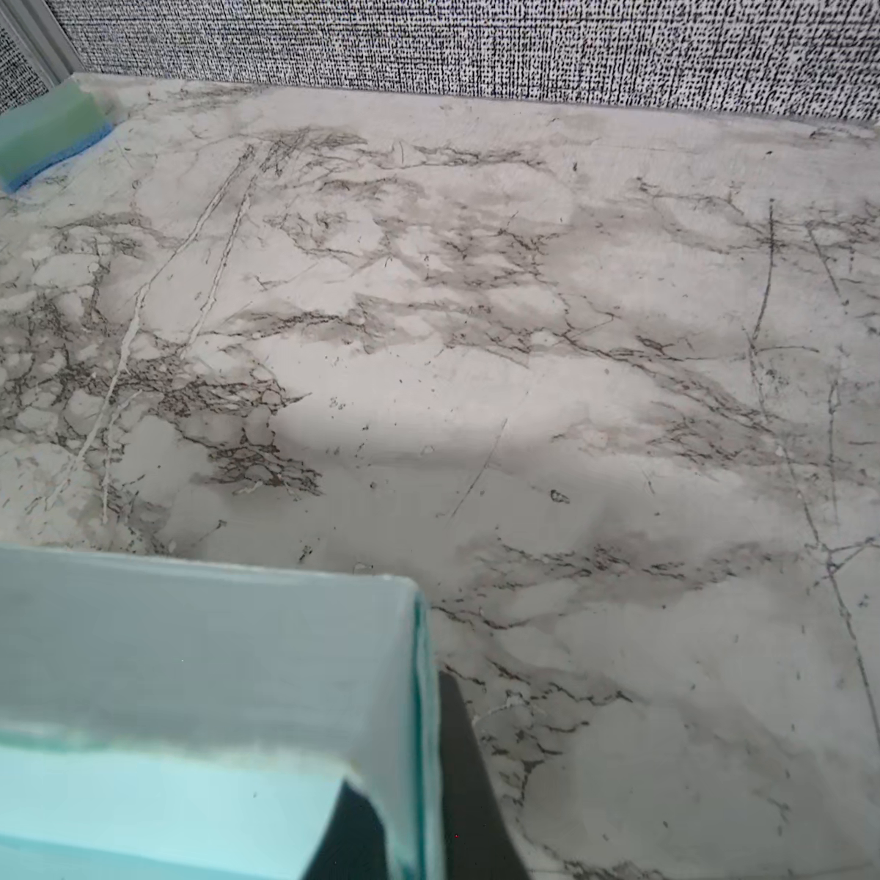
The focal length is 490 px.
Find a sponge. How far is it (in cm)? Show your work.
Pixel: (34, 136)
Opposite edges: (21, 106), (54, 163)
Size in the image = √((54 − 21)² + (163 − 106)²) = 66 px
Real size ≈ 5.7 cm
Depth = focal length × real size / size in the image = 490 × 5.7 / 66 = 42.3 cm
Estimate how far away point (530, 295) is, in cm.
27.6
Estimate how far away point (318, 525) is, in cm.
23.0
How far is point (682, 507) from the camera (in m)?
0.204
